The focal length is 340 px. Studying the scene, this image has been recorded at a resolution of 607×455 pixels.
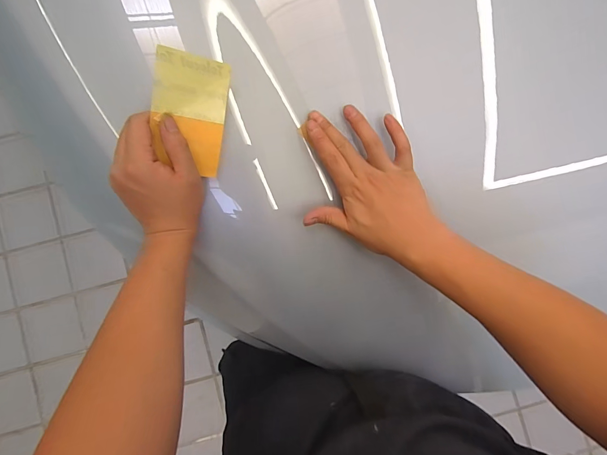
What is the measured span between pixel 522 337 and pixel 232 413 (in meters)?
0.446

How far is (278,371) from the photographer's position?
56.3 centimetres

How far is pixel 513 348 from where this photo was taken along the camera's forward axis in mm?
307

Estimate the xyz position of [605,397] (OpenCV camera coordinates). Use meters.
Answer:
(0.222, 0.124, 0.255)

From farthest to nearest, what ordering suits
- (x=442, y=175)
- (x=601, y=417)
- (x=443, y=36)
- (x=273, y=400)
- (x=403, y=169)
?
(x=442, y=175), (x=443, y=36), (x=273, y=400), (x=403, y=169), (x=601, y=417)

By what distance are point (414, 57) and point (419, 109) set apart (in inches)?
10.98

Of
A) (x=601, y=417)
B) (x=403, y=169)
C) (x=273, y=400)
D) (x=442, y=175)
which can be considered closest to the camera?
(x=601, y=417)

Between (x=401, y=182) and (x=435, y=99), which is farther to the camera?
(x=435, y=99)

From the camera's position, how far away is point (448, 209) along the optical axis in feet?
6.315

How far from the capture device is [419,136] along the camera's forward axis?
1.855 metres

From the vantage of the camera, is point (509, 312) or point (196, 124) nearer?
point (509, 312)

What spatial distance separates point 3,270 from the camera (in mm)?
1266

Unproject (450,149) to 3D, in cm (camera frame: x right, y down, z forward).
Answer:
(79.7, -42.5, 181.0)

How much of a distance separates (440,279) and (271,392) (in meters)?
0.344

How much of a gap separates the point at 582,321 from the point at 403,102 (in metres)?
1.821

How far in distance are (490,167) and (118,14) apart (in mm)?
1482

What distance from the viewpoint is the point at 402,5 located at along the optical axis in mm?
1749

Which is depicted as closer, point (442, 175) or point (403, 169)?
point (403, 169)

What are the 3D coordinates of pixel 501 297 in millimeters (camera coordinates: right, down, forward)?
(173, 60, 298)

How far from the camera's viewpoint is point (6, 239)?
4.248 feet

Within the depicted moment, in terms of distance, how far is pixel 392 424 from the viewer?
35.4 cm

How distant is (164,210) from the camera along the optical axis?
32.2 cm

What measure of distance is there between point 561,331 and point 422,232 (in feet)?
0.431
